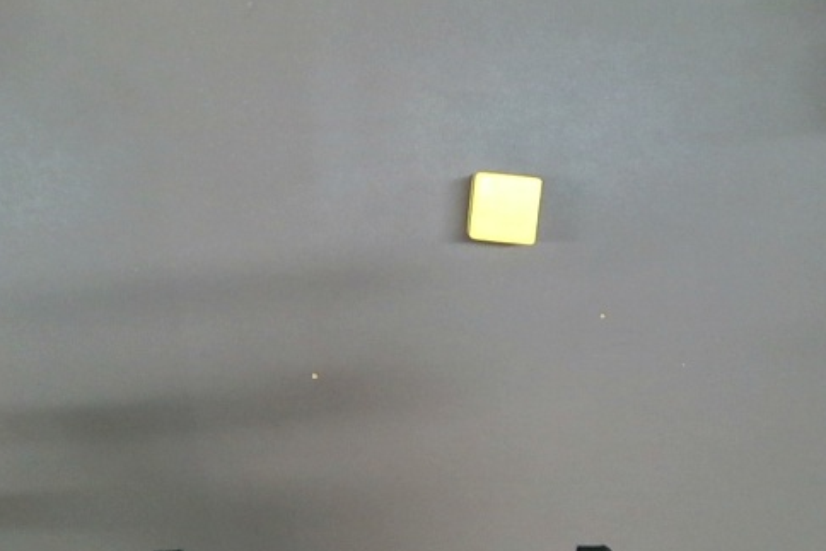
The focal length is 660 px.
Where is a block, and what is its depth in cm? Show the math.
Position in the image: (502, 214)
Opposite edges: (470, 205), (538, 212)
Apparent span = √((538 - 470)² + (212 - 205)²) = 68 px
Physical span ≈ 5.0 cm
Depth = focal length × physical span / apparent span = 660 × 5.0 / 68 = 48.5 cm
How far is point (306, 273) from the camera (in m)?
0.55
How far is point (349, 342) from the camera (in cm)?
55.7
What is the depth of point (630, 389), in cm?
56.2
